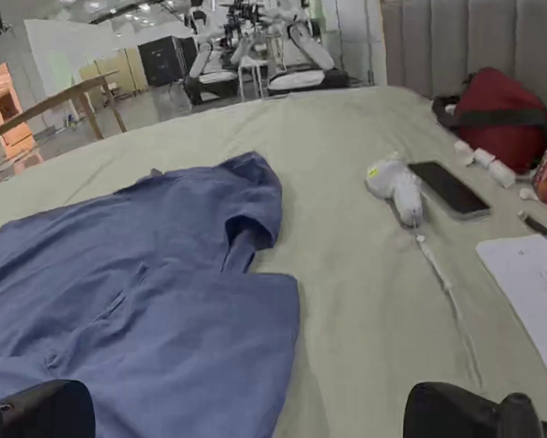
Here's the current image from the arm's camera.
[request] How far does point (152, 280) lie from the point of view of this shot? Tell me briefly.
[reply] About 0.267 meters from the camera.
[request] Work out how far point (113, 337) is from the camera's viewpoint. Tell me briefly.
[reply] Estimated at 0.220 meters.
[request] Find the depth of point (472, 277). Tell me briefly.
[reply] Roughly 0.242 meters from the viewpoint.
